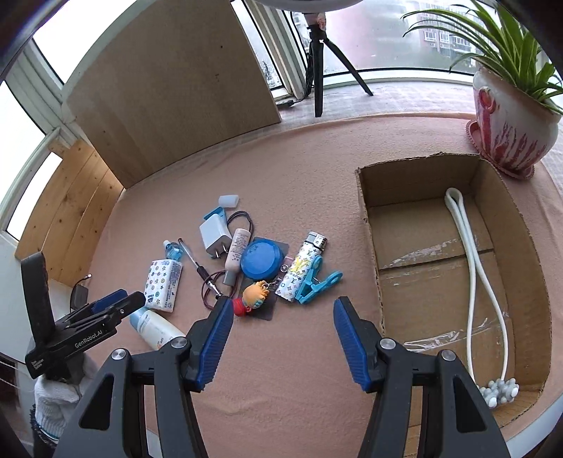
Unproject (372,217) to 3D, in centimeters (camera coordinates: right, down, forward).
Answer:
(10.3, -3.0, 23.1)

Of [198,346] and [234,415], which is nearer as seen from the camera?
[198,346]

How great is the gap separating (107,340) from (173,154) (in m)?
0.467

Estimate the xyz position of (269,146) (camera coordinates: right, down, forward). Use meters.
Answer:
(-0.023, -0.179, 0.368)

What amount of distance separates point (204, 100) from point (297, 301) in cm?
43.2

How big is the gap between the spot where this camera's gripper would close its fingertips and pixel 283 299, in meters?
0.103

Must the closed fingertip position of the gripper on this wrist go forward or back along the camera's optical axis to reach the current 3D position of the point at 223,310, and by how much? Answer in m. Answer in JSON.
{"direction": "back", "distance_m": 0.027}

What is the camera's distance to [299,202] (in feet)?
0.932

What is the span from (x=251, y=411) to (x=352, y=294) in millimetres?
167

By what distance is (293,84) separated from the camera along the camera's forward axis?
1.329ft

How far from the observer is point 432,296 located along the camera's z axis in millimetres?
171

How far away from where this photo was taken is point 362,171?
0.644 ft

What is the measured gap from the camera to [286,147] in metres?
0.349

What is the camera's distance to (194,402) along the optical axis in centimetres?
20.0

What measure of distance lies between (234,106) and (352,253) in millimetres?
376

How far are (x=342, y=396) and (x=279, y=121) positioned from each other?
1.550ft

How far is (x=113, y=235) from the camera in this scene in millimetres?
463

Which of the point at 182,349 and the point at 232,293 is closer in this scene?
the point at 182,349

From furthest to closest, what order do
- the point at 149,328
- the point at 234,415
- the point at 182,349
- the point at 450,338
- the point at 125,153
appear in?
the point at 125,153, the point at 149,328, the point at 234,415, the point at 450,338, the point at 182,349

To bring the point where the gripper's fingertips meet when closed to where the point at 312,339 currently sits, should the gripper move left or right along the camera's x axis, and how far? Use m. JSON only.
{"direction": "right", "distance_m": 0.029}

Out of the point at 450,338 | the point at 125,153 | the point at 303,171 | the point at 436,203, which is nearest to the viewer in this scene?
the point at 450,338

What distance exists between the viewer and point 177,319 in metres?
0.264

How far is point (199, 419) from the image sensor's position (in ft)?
0.613

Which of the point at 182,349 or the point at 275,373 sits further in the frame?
the point at 275,373

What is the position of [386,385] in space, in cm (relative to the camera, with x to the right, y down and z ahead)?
(3.3, 4.5, 5.3)

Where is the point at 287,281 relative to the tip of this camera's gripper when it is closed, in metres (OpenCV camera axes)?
(0.004, 0.002, 0.098)

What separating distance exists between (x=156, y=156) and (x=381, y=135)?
536 mm
